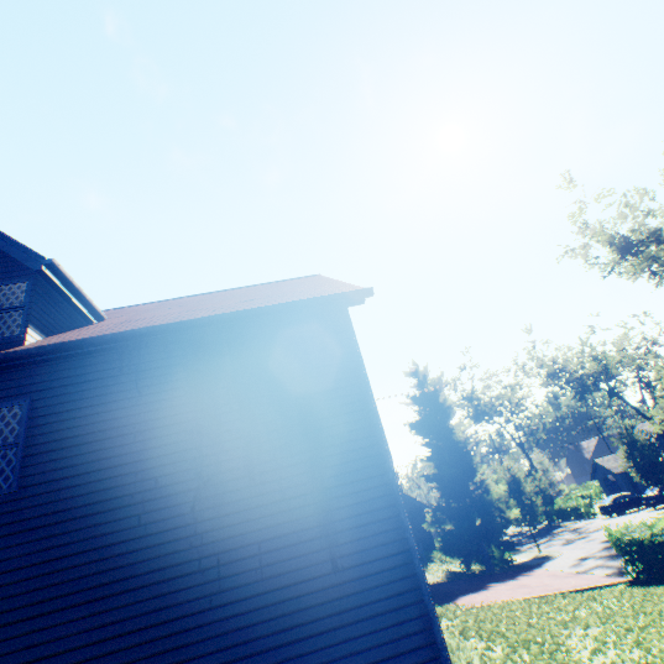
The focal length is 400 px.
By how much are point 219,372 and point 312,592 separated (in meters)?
3.96

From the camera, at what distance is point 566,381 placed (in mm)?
36315

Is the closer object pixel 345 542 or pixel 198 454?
pixel 345 542

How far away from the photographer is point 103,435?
280 inches

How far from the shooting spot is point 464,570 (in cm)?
2697

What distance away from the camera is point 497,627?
31.8 feet

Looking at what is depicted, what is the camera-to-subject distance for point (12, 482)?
22.0 ft

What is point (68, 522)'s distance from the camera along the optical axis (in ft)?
21.2

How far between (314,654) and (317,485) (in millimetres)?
2189

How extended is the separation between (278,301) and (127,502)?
4553 millimetres

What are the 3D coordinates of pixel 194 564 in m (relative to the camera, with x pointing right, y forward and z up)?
(-2.09, 6.26, -3.52)

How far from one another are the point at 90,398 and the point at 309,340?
13.6 feet

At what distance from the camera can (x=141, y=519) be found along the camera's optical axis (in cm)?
651

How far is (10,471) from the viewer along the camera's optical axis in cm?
715

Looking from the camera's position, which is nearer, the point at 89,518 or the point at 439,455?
the point at 89,518

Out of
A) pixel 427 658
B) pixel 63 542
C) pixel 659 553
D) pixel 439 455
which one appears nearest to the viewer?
pixel 427 658

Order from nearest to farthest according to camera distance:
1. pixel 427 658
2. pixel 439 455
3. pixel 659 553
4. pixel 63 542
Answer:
pixel 427 658 → pixel 63 542 → pixel 659 553 → pixel 439 455

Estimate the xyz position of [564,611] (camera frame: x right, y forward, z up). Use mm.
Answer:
(6861, 12032, -8221)

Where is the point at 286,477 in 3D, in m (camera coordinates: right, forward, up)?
(-0.77, 6.87, -2.46)

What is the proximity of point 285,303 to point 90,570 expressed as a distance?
5.23m

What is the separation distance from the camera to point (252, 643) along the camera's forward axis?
5847 mm

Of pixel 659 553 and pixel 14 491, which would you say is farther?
pixel 659 553

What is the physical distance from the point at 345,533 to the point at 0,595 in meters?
5.06
